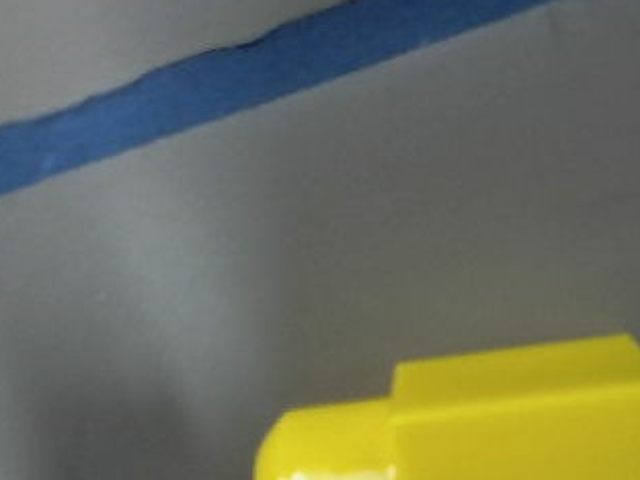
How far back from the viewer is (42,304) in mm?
156

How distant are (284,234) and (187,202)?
1.6 cm

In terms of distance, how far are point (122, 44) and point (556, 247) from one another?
7.4cm

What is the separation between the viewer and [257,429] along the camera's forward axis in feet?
0.507

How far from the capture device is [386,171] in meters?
0.149

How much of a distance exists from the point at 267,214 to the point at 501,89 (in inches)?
1.63

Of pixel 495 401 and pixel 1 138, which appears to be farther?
pixel 1 138

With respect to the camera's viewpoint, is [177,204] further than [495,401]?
Yes

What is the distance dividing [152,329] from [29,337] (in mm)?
20

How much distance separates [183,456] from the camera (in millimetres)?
156

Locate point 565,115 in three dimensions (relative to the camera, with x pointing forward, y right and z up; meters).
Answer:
(0.146, 0.038, 0.019)

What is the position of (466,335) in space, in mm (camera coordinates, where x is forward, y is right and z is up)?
(150, 23, -15)

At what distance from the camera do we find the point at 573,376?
0.128m

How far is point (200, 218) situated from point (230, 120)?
0.016 meters

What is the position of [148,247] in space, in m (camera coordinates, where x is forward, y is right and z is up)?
(0.153, -0.027, -0.001)

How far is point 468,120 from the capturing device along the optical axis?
147mm

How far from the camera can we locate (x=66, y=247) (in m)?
0.154

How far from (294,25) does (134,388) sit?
0.206 feet

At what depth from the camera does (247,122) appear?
0.150 meters

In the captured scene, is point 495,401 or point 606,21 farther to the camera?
point 606,21

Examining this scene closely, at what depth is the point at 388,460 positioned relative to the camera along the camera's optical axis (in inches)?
4.95
